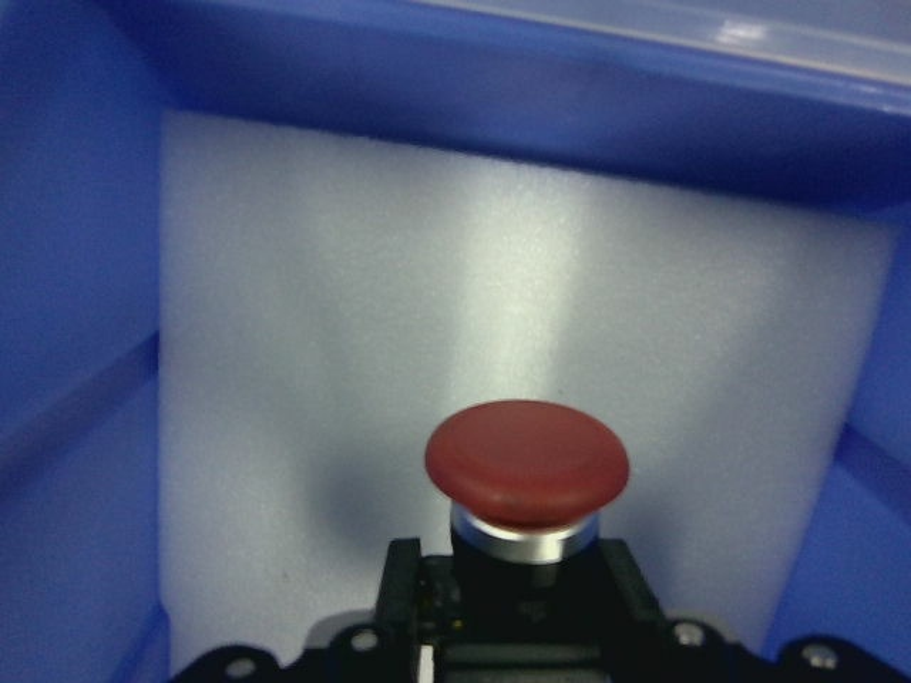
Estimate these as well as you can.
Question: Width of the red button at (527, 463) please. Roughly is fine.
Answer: 4 centimeters

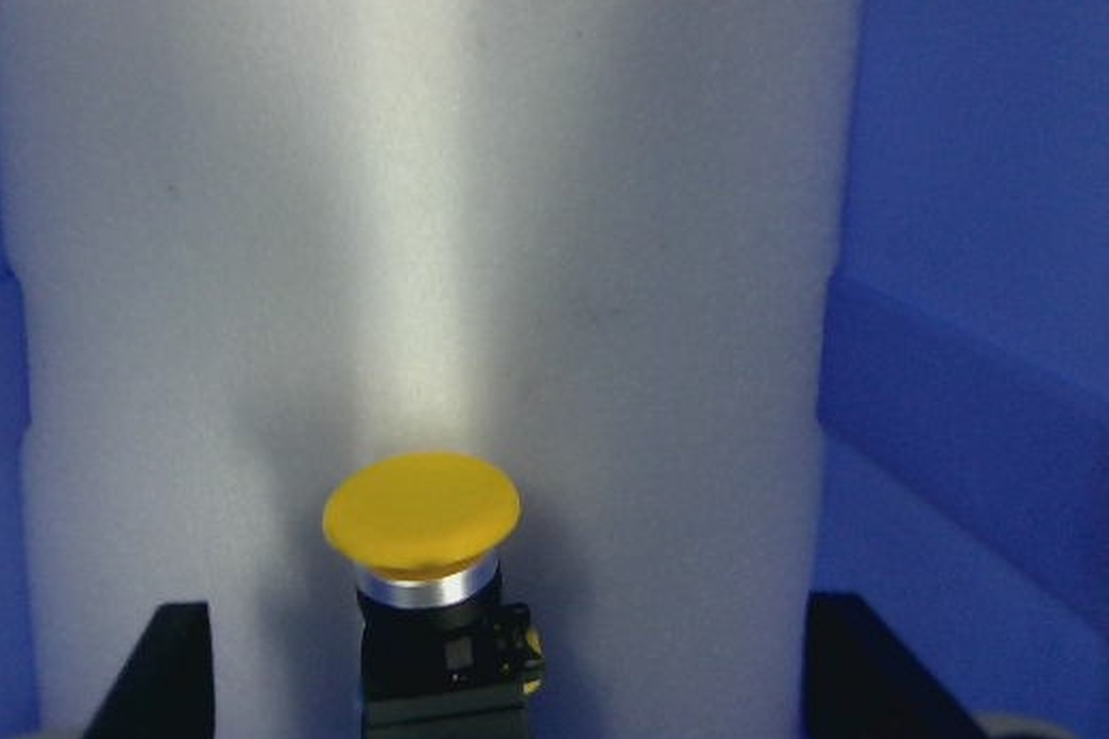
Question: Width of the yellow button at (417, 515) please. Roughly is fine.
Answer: 4 centimeters

